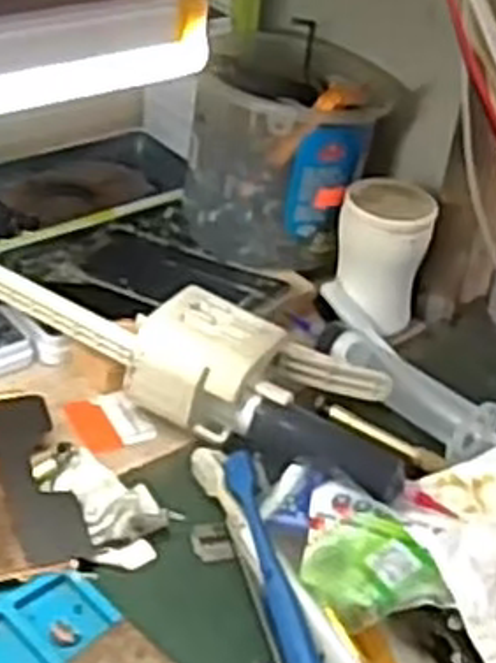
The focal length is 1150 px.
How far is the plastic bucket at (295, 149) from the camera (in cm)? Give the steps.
Edges: (312, 23), (209, 254)
Real size ≈ 16.0 cm
Size in pixels = √((312 − 209)² + (254 − 23)²) = 253 px
Distance from the camera = focal length × real size ÷ size in pixels = 1150 × 16.0 ÷ 253 = 72.7 cm
